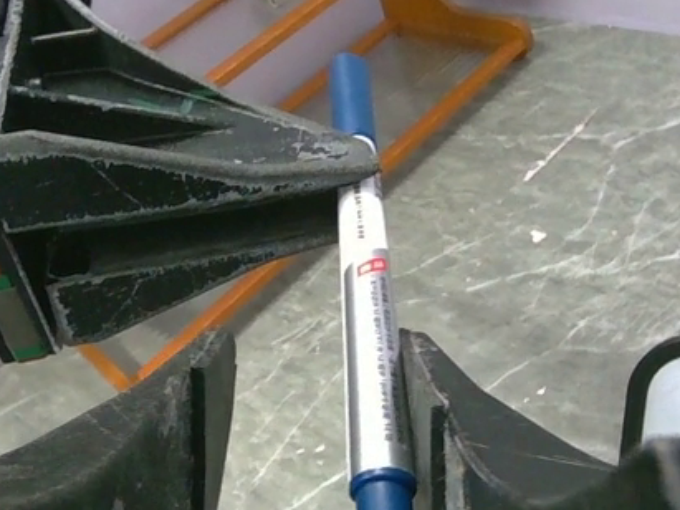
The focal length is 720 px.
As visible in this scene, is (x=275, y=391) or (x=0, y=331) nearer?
(x=0, y=331)

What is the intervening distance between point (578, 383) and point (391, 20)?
50.1cm

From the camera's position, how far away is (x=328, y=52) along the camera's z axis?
0.779 metres

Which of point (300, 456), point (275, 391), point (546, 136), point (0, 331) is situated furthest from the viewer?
point (546, 136)

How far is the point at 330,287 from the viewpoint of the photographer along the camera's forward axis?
56.4 centimetres

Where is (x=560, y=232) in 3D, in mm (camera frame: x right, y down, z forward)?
(161, -16, 525)

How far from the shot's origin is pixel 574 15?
2.376ft

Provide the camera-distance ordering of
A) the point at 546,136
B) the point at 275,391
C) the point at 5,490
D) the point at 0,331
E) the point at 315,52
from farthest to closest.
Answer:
1. the point at 315,52
2. the point at 546,136
3. the point at 275,391
4. the point at 0,331
5. the point at 5,490

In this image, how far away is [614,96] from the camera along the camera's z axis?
24.21 inches

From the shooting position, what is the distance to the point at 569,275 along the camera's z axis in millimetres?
493

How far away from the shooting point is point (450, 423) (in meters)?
0.095

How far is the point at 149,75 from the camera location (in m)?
0.184

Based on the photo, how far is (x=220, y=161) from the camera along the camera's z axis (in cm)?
15.2

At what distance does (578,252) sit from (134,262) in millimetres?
406

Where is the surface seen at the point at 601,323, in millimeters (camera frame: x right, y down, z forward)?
(168, 44, 459)

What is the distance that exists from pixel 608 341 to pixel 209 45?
0.440 m

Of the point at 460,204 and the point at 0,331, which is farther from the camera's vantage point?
the point at 460,204

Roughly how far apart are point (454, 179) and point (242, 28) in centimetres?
25.3

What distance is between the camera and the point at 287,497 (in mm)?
443

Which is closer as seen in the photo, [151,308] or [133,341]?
[151,308]

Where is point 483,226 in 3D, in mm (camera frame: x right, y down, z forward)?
(111, -22, 555)

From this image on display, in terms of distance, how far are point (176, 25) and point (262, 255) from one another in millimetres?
538

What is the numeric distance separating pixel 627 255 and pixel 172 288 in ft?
1.309
